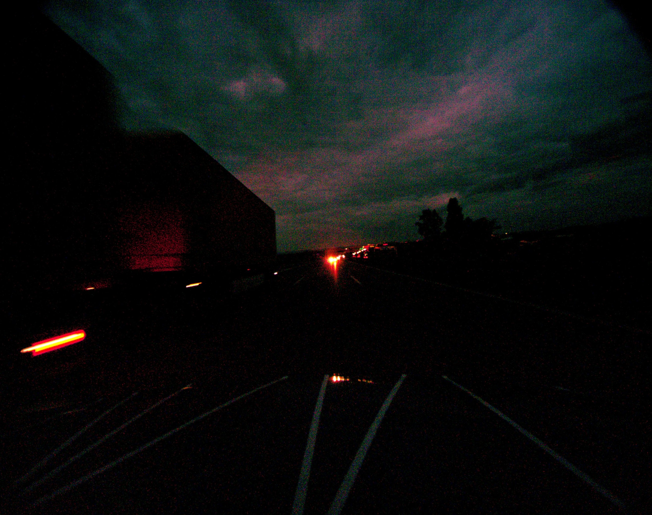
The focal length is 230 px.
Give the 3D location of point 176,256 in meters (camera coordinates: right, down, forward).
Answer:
(-2.95, -0.06, 4.47)

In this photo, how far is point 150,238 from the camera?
178 inches

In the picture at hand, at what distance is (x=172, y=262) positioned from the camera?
4.48m

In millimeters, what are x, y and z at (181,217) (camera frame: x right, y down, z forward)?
(-2804, -829, 4419)

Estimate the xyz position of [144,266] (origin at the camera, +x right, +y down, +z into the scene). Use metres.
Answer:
(-3.57, 0.13, 4.48)

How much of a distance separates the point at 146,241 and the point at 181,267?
36.0 inches

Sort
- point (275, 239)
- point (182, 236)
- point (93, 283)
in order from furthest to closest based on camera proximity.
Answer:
point (275, 239) → point (182, 236) → point (93, 283)

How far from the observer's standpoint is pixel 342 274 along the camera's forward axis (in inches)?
824

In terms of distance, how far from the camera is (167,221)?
14.7 ft

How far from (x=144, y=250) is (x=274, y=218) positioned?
7.36 m

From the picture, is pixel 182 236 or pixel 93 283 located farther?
pixel 182 236

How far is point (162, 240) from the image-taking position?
4498 mm

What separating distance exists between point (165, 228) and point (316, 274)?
17175 mm

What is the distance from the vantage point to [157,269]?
4.46 m

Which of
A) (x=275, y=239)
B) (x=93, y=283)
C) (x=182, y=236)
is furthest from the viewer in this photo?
(x=275, y=239)

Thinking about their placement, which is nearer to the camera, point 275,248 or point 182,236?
point 182,236

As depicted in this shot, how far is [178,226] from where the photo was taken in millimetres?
4424

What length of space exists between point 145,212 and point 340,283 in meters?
10.8

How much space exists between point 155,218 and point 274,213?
23.8 ft

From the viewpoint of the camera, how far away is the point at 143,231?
450cm

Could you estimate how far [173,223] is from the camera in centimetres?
447

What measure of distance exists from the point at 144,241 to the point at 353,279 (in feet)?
44.0
